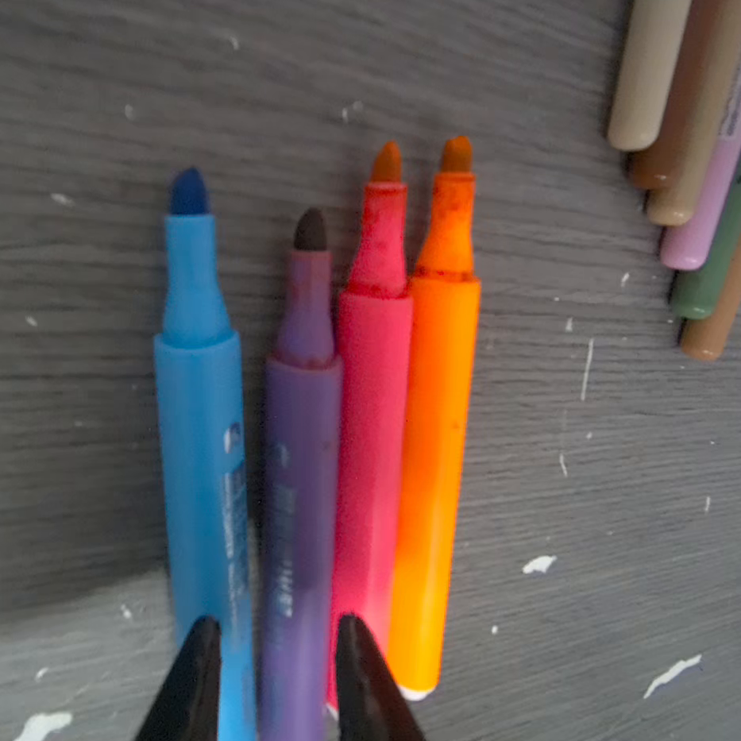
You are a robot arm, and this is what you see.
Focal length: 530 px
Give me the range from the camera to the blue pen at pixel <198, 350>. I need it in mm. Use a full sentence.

The depth of the blue pen at pixel <198, 350> is 83 millimeters.

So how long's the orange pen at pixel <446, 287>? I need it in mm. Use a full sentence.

The longest visible dimension of the orange pen at pixel <446, 287> is 113 millimeters.

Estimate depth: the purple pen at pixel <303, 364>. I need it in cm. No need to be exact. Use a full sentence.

From the lens, the purple pen at pixel <303, 364> is about 9 centimeters away.

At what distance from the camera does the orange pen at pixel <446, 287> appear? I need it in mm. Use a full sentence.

The orange pen at pixel <446, 287> is at a depth of 100 millimeters.

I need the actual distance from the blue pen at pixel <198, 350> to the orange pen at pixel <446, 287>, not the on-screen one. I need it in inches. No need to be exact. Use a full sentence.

Measured point to point, the blue pen at pixel <198, 350> and the orange pen at pixel <446, 287> are 2 inches apart.

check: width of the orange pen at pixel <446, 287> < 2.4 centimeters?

Yes.

